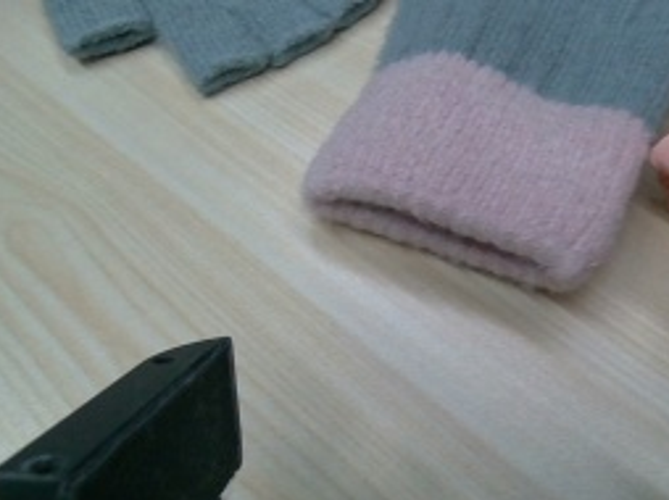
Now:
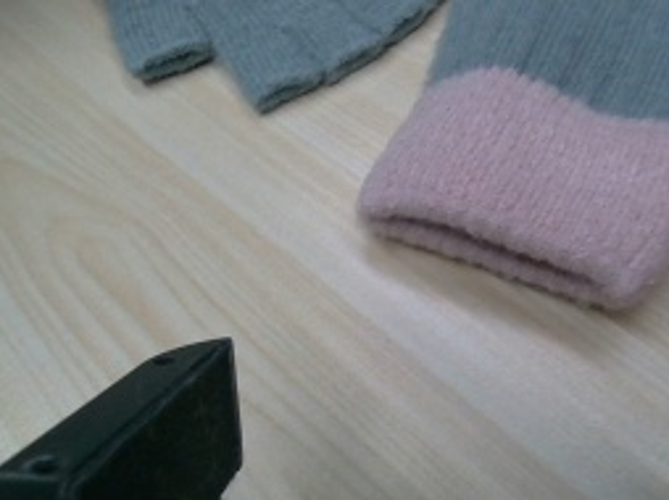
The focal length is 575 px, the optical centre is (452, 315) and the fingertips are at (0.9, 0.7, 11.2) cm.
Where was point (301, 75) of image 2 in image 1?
[247, 57]
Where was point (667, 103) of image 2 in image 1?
[613, 91]
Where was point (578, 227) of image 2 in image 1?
[522, 210]
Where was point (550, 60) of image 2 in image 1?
[498, 46]
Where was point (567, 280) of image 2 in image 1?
[513, 263]
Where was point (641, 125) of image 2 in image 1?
[586, 111]
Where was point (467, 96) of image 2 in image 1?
[415, 80]
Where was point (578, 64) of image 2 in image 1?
[526, 51]
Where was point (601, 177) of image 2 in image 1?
[547, 161]
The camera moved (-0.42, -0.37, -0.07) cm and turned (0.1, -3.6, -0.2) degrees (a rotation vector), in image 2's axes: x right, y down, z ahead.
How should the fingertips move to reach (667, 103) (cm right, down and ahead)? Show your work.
Same point in image 1: (613, 91)
Lens distortion: small
With the camera's turn undone = (613, 91) rotated by (-0.1, 3.6, 0.2) degrees = (653, 88)
Parallax in y = 88 − 103 = -15 px
Pixels from centre = 88 − 315 = -227 px
Depth = (focal length × move down − pixels from centre × move ahead) / parallax = (575 × (-0.37) − (-227) × (-0.07)) / (-15) = (-212.75 − 15.89) / (-15) = -228.64 / (-15) = 15.2 cm
Right of the camera = (x − centre x) × depth / focal length = (667 − 452) × 15.2 / 575 = 5.7 cm
Down from the camera = (y − centre y) × depth / focal length = (103 − 315) × 15.2 / 575 = -5.6 cm
Offset = (right, down, depth) − fingertips = (5.7, -5.6, 15.2) − (0.9, 0.7, 11.2) = (4.8, -6.3, 4.0) cm
If I closed now, would that point be between the fingertips? no
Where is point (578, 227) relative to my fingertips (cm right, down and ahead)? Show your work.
Same point in image 1: (522, 210)
Lens distortion: small
With the camera's turn undone = (522, 210) rotated by (-0.1, 3.6, 0.2) degrees = (559, 210)
Parallax in x = 559 − 578 = -19 px
Pixels from centre = 559 − 452 = 107 px
Depth = (focal length × move right − pixels from centre × move ahead) / parallax = (575 × (-0.42) − 107 × (-0.07)) / (-19) = (-241.5 − (-7.49)) / (-19) = -234.01 / (-19) = 12.3 cm
Right of the camera = (x − centre x) × depth / focal length = (578 − 452) × 12.3 / 575 = 2.7 cm
Down from the camera = (y − centre y) × depth / focal length = (227 − 315) × 12.3 / 575 = -1.9 cm
Offset = (right, down, depth) − fingertips = (2.7, -1.9, 12.3) − (0.9, 0.7, 11.2) = (1.8, -2.6, 1.1) cm
If I closed now, would that point be between the fingertips? no
